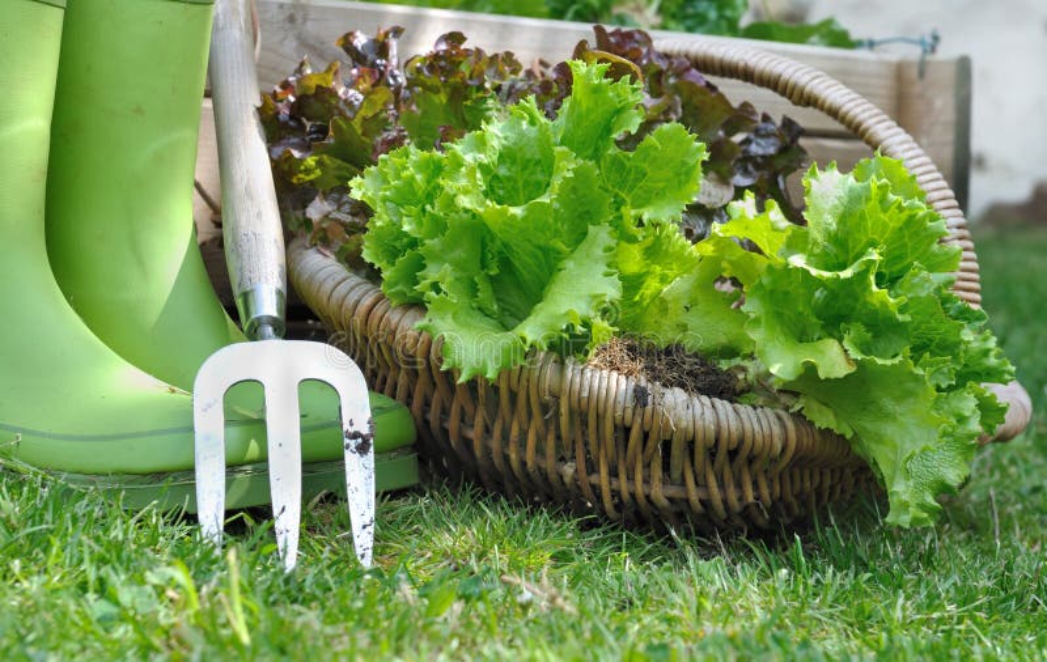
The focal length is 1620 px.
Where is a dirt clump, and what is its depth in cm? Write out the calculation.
Position in the image: (666, 368)
Opposite edges: (597, 349), (740, 386)
Span in the image = sqrt((740 - 597)^2 + (386 - 349)^2) = 148 px
Actual span ≈ 8.2 cm
Depth = focal length * actual span / span in the image = 1620 * 8.2 / 148 = 89.8 cm
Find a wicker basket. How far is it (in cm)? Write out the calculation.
Position in the image: (619, 411)
Opposite edges: (420, 427), (975, 296)
Span in the image = sqrt((975 - 420)^2 + (427 - 296)^2) = 570 px
Actual span ≈ 31.9 cm
Depth = focal length * actual span / span in the image = 1620 * 31.9 / 570 = 90.7 cm
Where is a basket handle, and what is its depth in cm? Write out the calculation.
Position in the image: (878, 139)
Opposite edges: (686, 37), (1031, 414)
Span in the image = sqrt((1031 - 686)^2 + (414 - 37)^2) = 511 px
Actual span ≈ 35.4 cm
Depth = focal length * actual span / span in the image = 1620 * 35.4 / 511 = 112.2 cm
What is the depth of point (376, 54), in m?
1.061
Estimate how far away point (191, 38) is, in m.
0.939
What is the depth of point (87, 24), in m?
0.915
